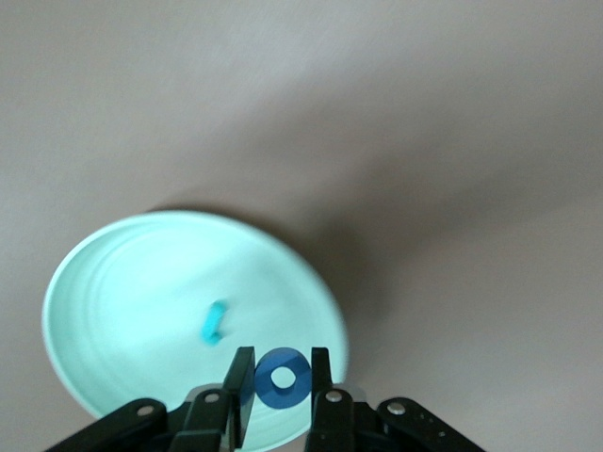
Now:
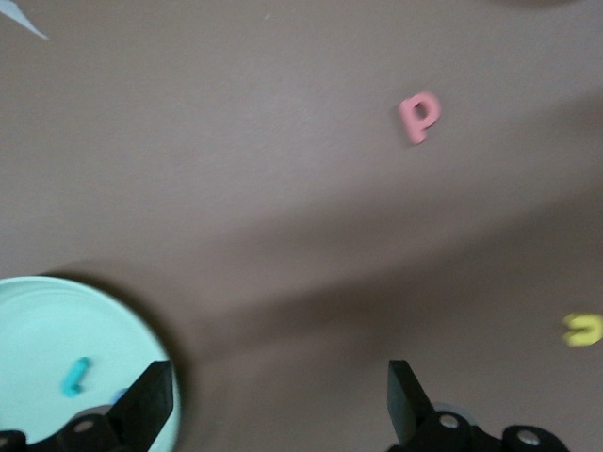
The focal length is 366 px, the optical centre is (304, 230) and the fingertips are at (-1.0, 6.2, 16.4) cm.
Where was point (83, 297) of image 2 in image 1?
[202, 229]
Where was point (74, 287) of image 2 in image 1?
[190, 221]
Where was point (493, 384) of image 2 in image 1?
out of view
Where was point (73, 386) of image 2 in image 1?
[214, 333]
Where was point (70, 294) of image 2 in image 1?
[188, 229]
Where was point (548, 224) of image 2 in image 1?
out of view
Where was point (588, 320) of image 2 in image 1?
out of view
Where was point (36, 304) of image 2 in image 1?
[152, 248]
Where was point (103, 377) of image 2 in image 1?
[243, 316]
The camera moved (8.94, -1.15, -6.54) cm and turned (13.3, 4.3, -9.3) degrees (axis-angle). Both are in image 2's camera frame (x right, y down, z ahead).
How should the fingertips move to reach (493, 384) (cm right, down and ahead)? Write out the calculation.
Match in image 1: out of view, so can't triangulate
Depth: about 29.7 cm
Right of the camera: about 15.5 cm
Down from the camera: about 12.7 cm
Offset = (right, down, depth) - fingertips = (15.5, 12.7, 29.7) - (-1.0, 6.2, 16.4) = (16.5, 6.5, 13.3) cm
Between the fingers? no
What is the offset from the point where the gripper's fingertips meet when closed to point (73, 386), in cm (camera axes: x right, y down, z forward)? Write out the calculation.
Match in image 1: (214, 333)
Lens distortion: small
With the camera's turn undone = (214, 333) rotated by (-13.3, -4.3, 9.3) degrees = (149, 416)
Parallax in x = 149 - 73 = 76 px
Pixels from centre = 149 - 304 = -155 px
Depth = (focal length * move right - pixels from centre * move ahead) / parallax = (366 * 8.94 - (-155) * (-6.54)) / 76 = (3272.04 - 1013.7) / 76 = 2258.34 / 76 = 29.7 cm
Right of the camera: about -18.9 cm
Down from the camera: about 12.8 cm
Offset = (right, down, depth) - fingertips = (-18.9, 12.8, 29.7) - (-1.0, 6.2, 16.4) = (-17.9, 6.6, 13.3) cm
Between the fingers? no
